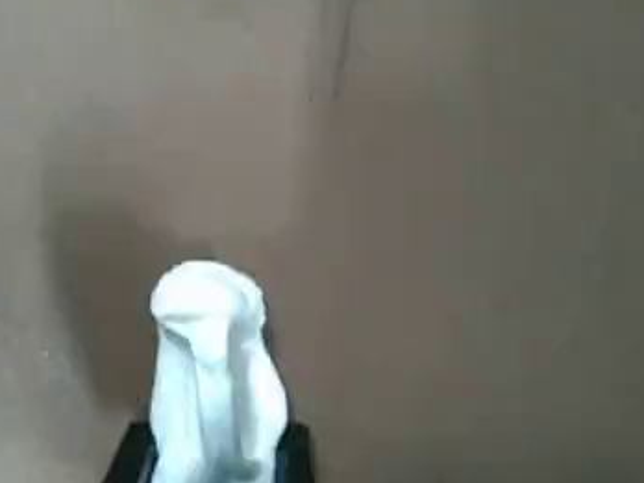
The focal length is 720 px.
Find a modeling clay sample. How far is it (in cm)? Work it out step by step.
Position in the image: (208, 404)
Edge pixels: (150, 411), (287, 411)
Size in pixels = 287 - 150 = 137 px
Physical size ≈ 2.7 cm
Depth = focal length * physical size / size in pixels = 720 * 2.7 / 137 = 14.2 cm
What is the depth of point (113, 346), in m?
0.154
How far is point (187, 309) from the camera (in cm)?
13.7
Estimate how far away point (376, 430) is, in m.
0.158
